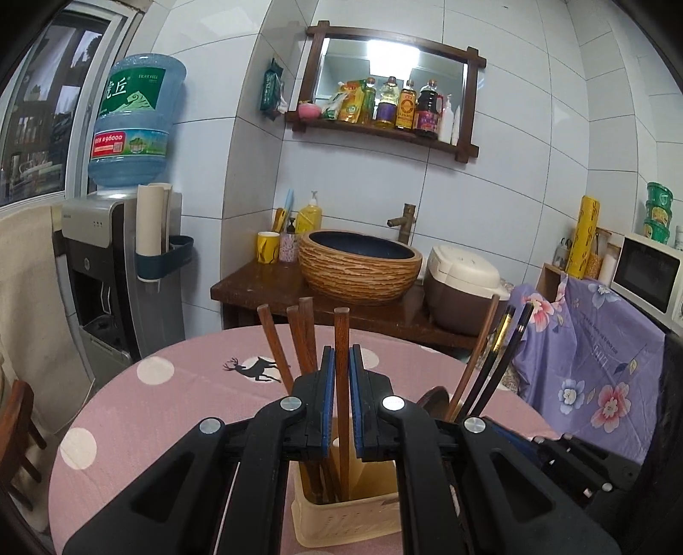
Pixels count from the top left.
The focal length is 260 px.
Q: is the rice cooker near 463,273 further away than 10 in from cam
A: yes
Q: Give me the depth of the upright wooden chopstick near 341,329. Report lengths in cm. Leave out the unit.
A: 12.1
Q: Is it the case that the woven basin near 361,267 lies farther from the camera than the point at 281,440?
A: yes
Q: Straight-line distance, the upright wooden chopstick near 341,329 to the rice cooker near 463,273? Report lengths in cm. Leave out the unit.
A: 53.6
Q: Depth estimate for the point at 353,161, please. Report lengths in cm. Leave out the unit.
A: 94.5
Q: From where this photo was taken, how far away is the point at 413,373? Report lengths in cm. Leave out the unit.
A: 46.6
